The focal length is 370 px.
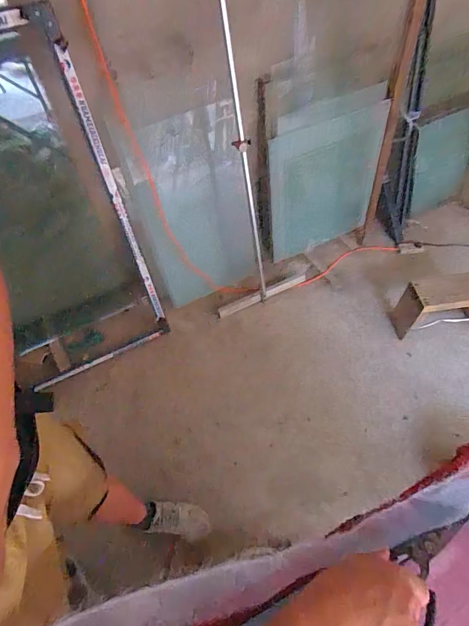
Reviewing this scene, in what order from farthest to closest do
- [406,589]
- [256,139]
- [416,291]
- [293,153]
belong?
1. [293,153]
2. [256,139]
3. [416,291]
4. [406,589]

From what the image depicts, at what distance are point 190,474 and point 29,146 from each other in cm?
201.0

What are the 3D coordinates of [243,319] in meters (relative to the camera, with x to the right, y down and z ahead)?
(0.039, 0.039, 1.701)

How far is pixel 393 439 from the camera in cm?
136.8

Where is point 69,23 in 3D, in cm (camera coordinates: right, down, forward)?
(-46.0, -79.5, 103.5)

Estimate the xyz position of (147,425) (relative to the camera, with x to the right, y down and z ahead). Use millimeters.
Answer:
(-359, 469, 1469)

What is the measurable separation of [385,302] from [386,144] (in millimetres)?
736

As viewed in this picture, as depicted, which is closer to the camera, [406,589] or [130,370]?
[406,589]

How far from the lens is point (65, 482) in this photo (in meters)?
0.683

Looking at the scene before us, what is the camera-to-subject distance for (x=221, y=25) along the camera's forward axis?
1.142 m

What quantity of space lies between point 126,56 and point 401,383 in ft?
5.108

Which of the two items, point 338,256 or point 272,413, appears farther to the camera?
point 338,256

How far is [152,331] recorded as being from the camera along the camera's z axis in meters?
1.622

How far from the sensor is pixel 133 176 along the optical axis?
4.735 ft

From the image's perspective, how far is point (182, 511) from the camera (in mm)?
1173

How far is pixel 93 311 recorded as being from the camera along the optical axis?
1.682m

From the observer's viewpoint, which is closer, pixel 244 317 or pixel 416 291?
pixel 416 291

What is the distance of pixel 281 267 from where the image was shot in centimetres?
184.9

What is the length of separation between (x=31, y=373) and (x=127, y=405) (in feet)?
1.419

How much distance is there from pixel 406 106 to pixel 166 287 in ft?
4.318

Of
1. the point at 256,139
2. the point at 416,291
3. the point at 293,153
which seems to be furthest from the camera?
the point at 293,153

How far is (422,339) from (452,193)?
946mm

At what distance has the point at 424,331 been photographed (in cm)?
161.1
